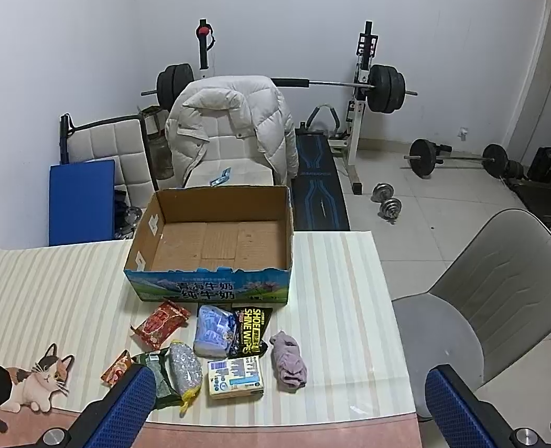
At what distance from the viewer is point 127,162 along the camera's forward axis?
4.054ft

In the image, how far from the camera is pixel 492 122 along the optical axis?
222.9 cm

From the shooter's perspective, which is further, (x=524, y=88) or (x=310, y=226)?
(x=524, y=88)

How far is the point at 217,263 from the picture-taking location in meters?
0.726

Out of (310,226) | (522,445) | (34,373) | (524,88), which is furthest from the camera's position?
(524,88)

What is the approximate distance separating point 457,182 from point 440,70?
0.891m

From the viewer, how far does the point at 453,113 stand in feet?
7.284

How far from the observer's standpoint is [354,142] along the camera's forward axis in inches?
84.16

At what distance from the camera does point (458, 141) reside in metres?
2.390

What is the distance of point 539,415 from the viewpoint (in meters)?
0.933

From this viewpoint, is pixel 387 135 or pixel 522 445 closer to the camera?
pixel 522 445

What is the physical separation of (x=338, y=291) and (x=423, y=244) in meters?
1.286

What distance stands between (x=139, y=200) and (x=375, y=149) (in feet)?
6.079

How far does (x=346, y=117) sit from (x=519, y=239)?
170.2cm

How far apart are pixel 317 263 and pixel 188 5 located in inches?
75.65

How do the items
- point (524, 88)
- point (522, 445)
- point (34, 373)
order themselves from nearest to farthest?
1. point (522, 445)
2. point (34, 373)
3. point (524, 88)

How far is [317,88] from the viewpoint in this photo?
2093 mm

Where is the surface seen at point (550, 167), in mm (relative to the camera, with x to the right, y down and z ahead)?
(2536, -660, 2187)

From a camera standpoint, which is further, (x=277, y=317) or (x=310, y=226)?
(x=310, y=226)

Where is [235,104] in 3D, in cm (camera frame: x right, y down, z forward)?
(-18.7, -55.5, 141.4)

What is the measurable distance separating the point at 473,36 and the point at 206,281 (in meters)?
2.473

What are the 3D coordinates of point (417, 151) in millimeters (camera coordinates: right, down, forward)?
(1041, -571, 2213)

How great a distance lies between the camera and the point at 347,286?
68.1 centimetres
